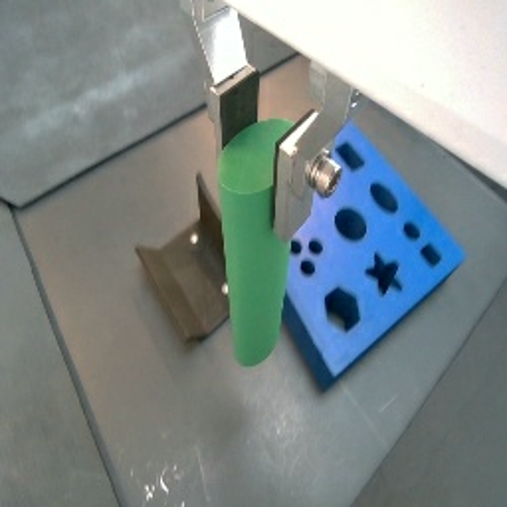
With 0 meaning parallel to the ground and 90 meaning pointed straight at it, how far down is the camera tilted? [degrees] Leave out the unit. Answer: 57
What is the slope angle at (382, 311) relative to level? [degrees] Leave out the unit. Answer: 0
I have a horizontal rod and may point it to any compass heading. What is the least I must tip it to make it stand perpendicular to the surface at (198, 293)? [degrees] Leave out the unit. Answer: 90
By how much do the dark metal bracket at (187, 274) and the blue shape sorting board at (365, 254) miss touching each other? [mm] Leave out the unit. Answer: 69
